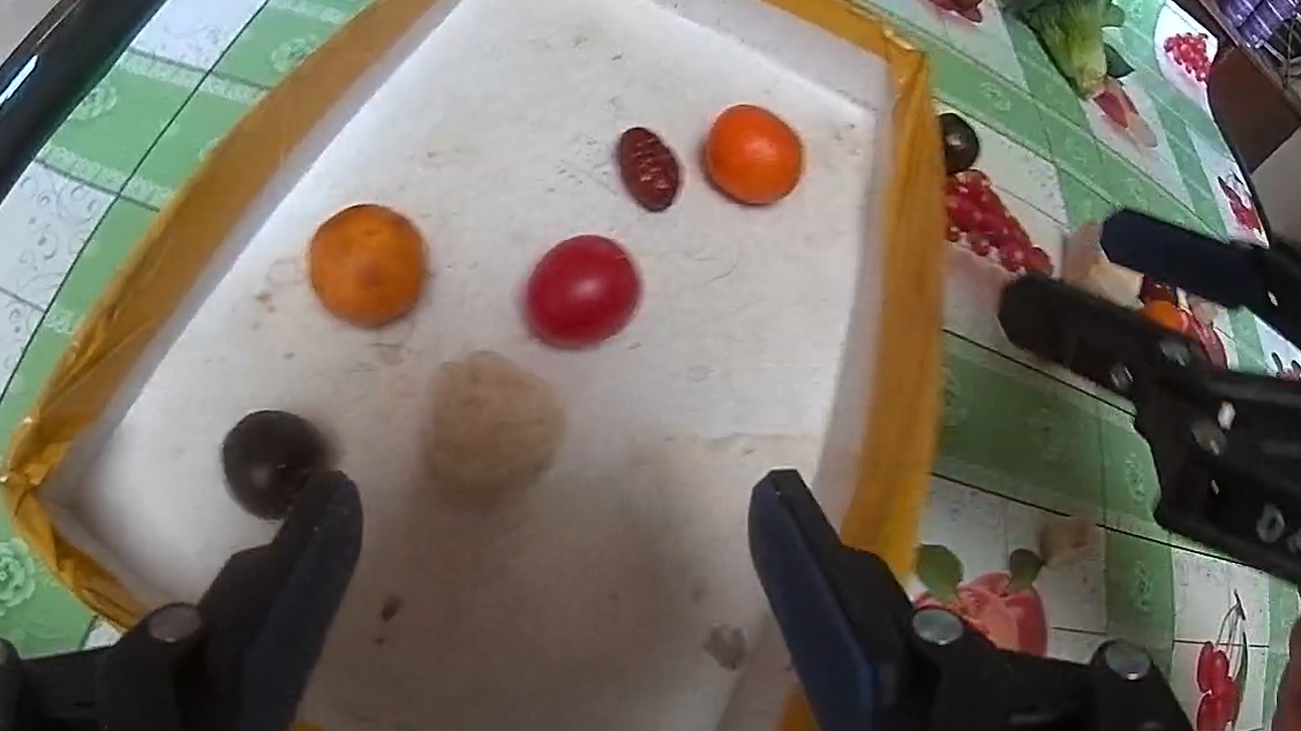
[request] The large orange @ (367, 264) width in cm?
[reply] My estimate is 3.1 centimetres.
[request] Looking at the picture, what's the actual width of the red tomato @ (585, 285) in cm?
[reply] My estimate is 3.1 centimetres.
